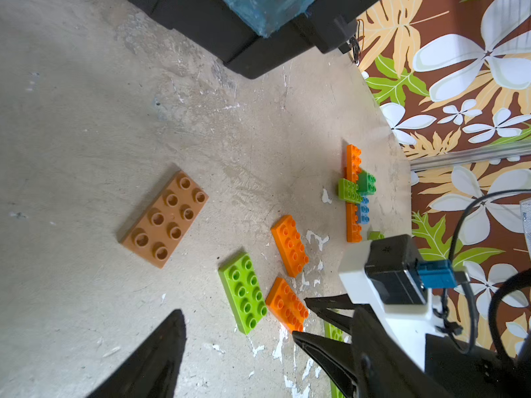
(1) What about the brown brick seen at [166, 219], within 200 millimetres of the jaw tips? Return a boolean.
Solution: true
